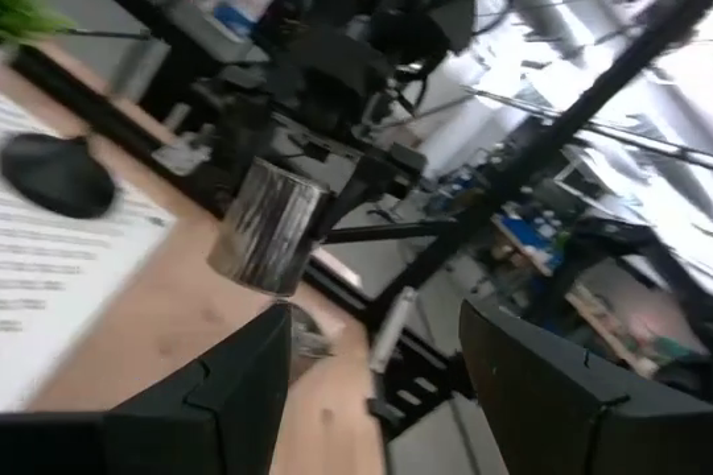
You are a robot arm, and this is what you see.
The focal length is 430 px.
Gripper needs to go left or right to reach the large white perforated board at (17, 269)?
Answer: Left.
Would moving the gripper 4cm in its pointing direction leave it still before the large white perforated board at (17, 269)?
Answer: Yes.
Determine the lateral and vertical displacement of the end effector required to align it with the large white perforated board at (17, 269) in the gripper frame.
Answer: 15.5cm left / 2.3cm down.
